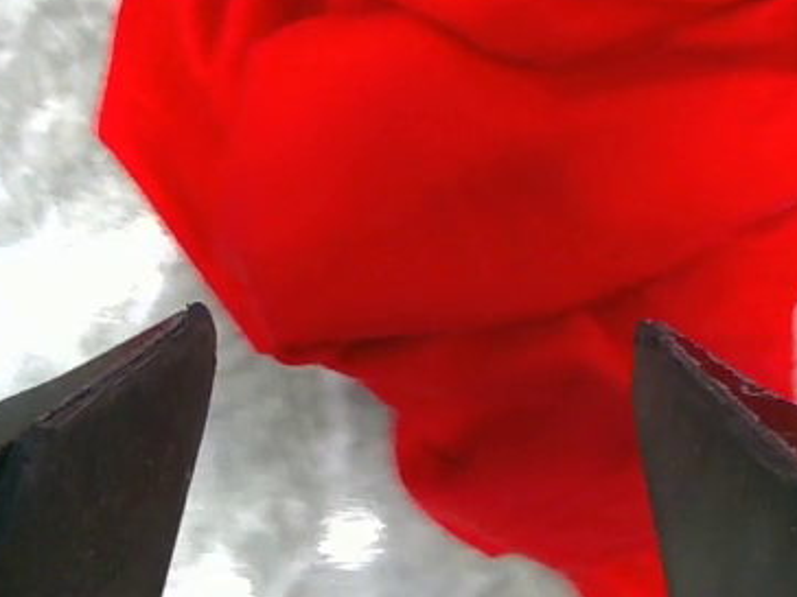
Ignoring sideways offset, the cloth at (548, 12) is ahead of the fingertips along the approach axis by 8cm.
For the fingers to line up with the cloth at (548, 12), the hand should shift 3cm right.
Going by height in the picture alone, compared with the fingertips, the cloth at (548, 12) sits higher.
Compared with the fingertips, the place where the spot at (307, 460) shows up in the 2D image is lower.
